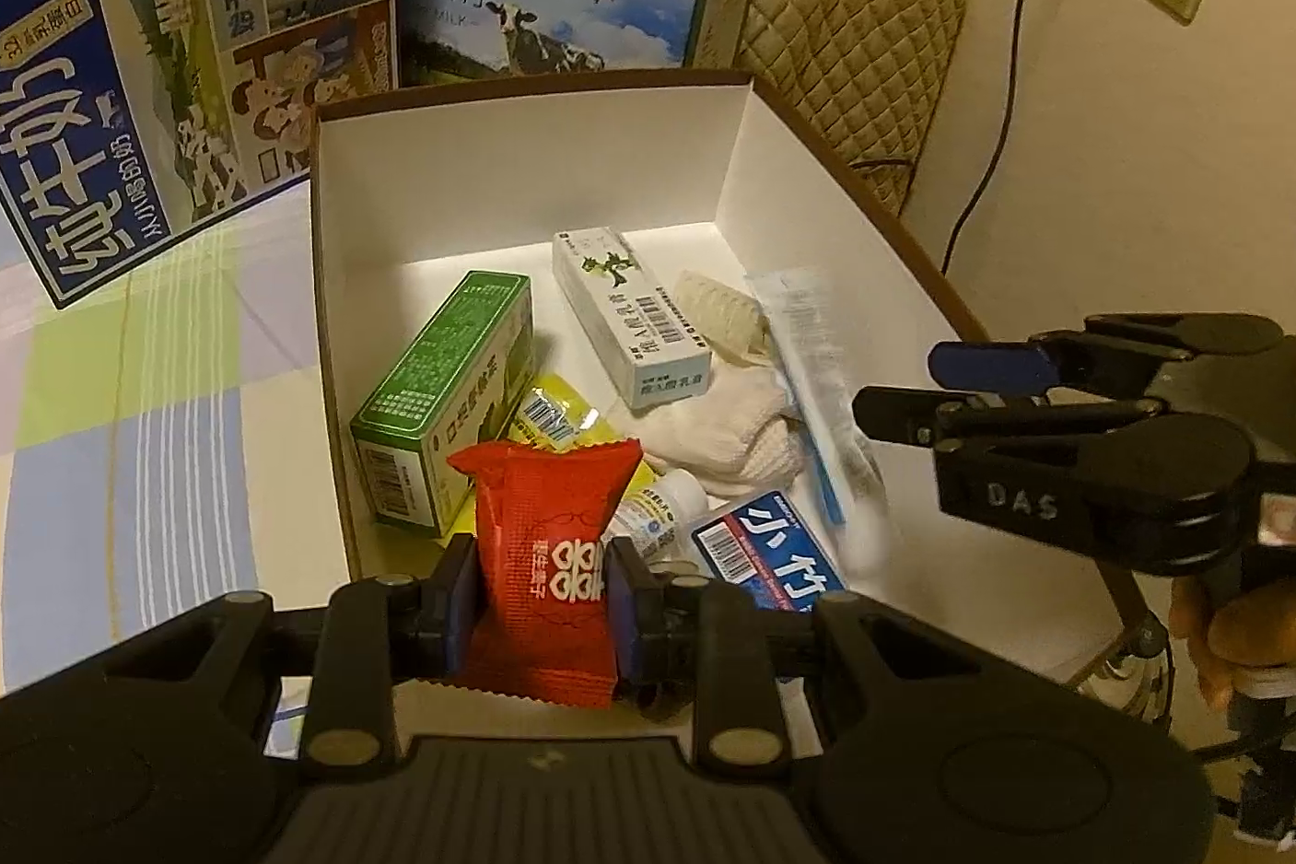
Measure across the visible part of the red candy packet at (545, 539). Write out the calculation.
Physical size ≈ 5.7 cm
Opposite edges: (545, 451), (545, 699)
Apparent size = 699 - 451 = 248 px
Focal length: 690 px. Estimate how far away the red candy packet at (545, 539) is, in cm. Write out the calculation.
Depth = focal length * physical size / apparent size = 690 * 5.7 / 248 = 15.9 cm
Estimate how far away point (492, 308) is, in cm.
29.8
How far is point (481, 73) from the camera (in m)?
0.449
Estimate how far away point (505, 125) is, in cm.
34.1
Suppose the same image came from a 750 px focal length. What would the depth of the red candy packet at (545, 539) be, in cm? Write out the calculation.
Depth = focal length * physical size / apparent size = 750 * 5.7 / 248 = 17.2 cm
